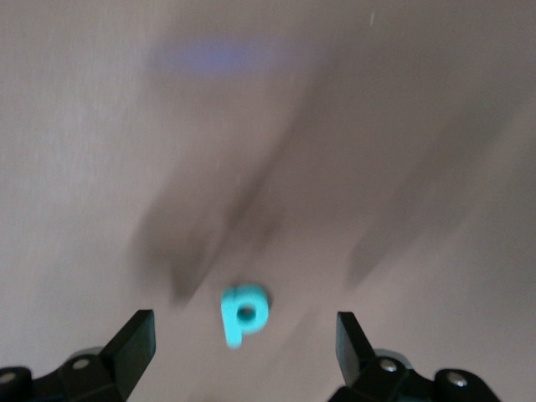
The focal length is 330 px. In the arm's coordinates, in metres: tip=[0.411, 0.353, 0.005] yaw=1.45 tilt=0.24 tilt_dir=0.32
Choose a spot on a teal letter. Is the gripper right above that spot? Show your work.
Teal letter: at (244, 303)
Going straight down, the gripper lands at: (247, 307)
Gap right in the picture ≈ -0.001 m
Gap up in the picture ≈ 0.003 m
Picture right, in the arm's axes = (cos(yaw), sin(yaw)) = (cos(1.45), sin(1.45)) = (0.121, 0.993)
Picture up, in the arm's axes = (-sin(yaw), cos(yaw)) = (-0.993, 0.121)
Move = gap right × picture right + gap up × picture up = -0.001 × (0.121, 0.993) + 0.003 × (-0.993, 0.121) = (-0.003, -0.001) m
Target = tip + move = (0.411, 0.353) + (-0.003, -0.001) = (0.408, 0.352) m
Length of the move = √((-0.003)² + (-0.001)²) = 0.003 m
Lined up (within 0.02 m)? 0.003 < 0.02, so yes
